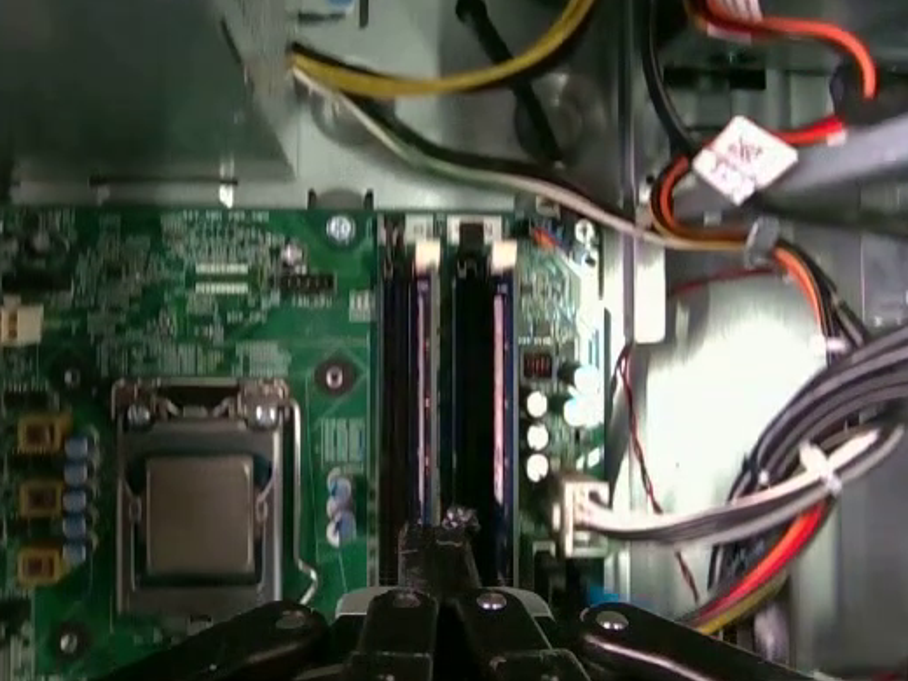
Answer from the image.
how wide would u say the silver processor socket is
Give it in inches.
1.2 inches.

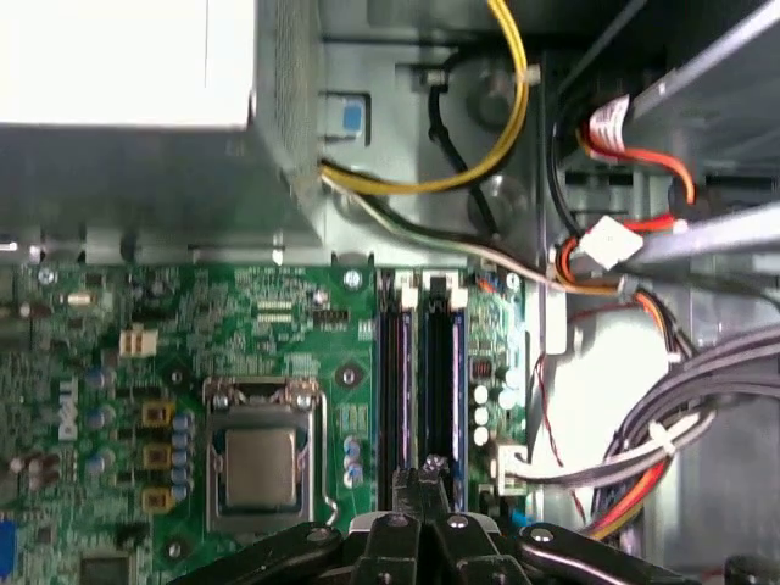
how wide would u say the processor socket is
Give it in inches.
1.2 inches.

